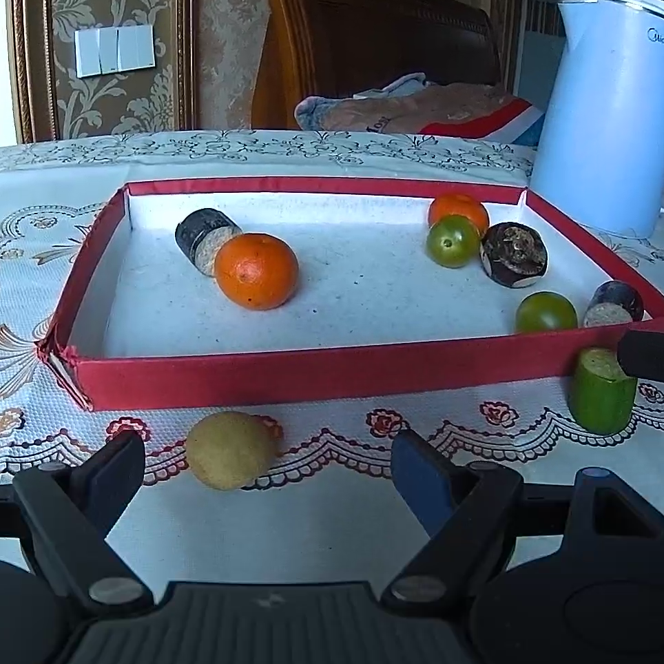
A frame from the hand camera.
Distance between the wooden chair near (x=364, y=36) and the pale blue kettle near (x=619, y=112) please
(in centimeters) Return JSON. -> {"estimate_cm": 117.0}
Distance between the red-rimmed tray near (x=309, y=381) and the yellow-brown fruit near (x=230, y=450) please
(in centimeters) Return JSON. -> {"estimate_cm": 5.1}
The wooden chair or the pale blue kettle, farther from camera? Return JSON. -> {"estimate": "wooden chair"}
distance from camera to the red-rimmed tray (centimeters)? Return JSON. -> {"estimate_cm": 20.6}
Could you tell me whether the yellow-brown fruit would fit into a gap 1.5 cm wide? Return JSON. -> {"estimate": false}
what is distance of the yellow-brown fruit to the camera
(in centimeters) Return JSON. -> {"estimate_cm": 16.8}
